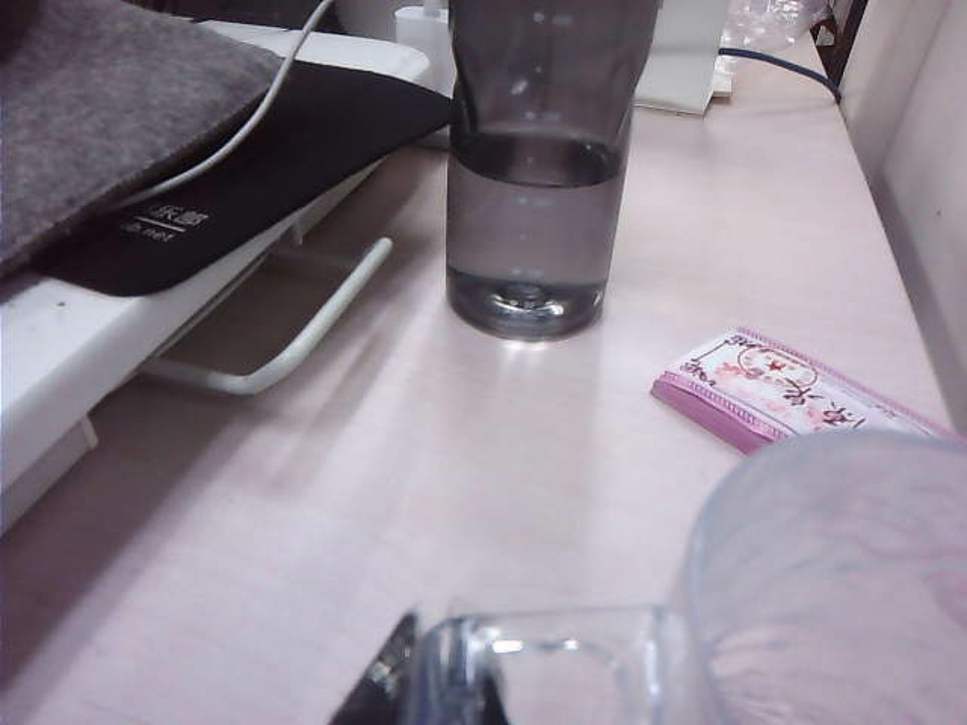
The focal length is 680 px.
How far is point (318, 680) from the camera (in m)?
0.168
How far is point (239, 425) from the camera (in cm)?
23.5
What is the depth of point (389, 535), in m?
0.203
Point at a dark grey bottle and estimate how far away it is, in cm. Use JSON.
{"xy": [549, 68], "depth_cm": 22.4}
